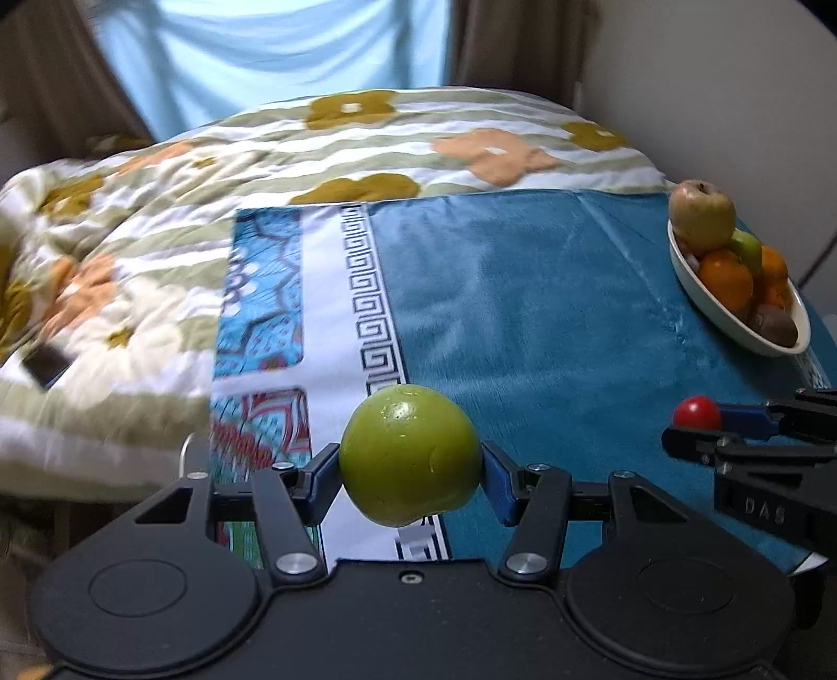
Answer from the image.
If a photographer sorted just the large yellowish apple @ [701, 213] and the green apple @ [411, 454] into near and far layers, would the green apple @ [411, 454] go in the background or the foreground? -> The foreground.
If air were blown at the large yellowish apple @ [701, 213] from the photo's middle outward, which way would the large yellowish apple @ [701, 213] be pushed, left or right? -> Right.
Is it wrong to say that the large yellowish apple @ [701, 213] sits left of the green apple @ [411, 454] from the camera's point of view? -> Yes.
If both were identical tools, which would look larger to this wrist camera, the large yellowish apple @ [701, 213] or the green apple @ [411, 454]? -> The green apple.
Cropping in from just one edge, from which edge, bottom or top, would the large yellowish apple @ [701, 213] survive longer than the green apple @ [411, 454]? -> Bottom.
